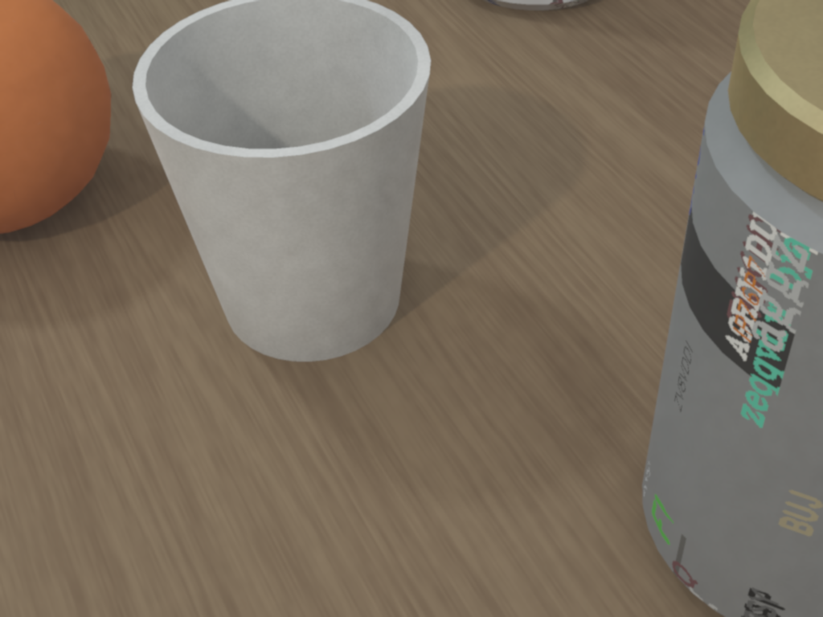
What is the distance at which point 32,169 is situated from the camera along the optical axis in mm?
326

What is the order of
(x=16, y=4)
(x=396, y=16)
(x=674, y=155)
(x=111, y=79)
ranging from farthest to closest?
(x=111, y=79), (x=674, y=155), (x=16, y=4), (x=396, y=16)

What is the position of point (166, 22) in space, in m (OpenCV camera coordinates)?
(-0.094, -0.109, 0.447)

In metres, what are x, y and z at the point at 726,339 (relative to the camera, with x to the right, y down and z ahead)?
(0.056, 0.005, 0.208)

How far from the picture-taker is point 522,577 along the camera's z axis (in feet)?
0.881

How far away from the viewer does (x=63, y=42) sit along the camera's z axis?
0.330 metres

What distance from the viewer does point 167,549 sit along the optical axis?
27.7 centimetres

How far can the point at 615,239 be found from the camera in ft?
1.149

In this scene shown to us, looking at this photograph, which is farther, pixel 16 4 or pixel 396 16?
pixel 16 4

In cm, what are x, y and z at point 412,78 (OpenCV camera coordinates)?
(0.0, -5.7, 29.0)

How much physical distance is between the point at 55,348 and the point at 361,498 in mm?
102

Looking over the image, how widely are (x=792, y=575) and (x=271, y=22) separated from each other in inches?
7.39

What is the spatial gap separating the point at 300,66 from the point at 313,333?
0.073 meters

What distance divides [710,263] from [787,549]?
2.46 inches

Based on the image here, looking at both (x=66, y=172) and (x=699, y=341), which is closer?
(x=699, y=341)

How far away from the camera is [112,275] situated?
346 mm

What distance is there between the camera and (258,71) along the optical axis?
0.316 metres

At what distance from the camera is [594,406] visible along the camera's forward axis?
0.997 feet

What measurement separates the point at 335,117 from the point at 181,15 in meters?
0.155

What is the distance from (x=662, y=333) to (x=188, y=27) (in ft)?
0.493

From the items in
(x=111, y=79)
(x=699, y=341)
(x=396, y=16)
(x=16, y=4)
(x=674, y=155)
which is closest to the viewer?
(x=699, y=341)

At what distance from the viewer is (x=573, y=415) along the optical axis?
11.89 inches

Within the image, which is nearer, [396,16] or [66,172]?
[396,16]
